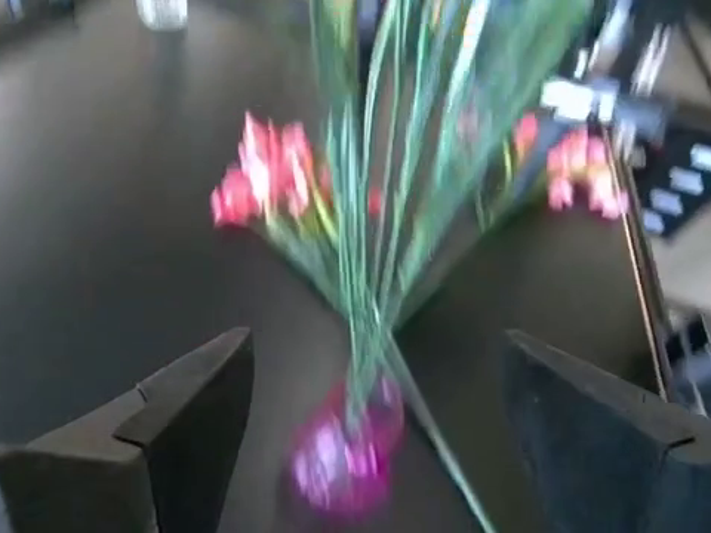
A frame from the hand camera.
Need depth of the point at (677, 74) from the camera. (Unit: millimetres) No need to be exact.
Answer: approx. 2834 mm
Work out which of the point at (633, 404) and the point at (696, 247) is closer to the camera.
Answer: the point at (633, 404)
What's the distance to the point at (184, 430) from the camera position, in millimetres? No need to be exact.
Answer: approx. 66 mm
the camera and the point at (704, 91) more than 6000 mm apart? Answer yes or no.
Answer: no
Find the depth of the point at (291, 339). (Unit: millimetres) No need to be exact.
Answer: approx. 363 mm
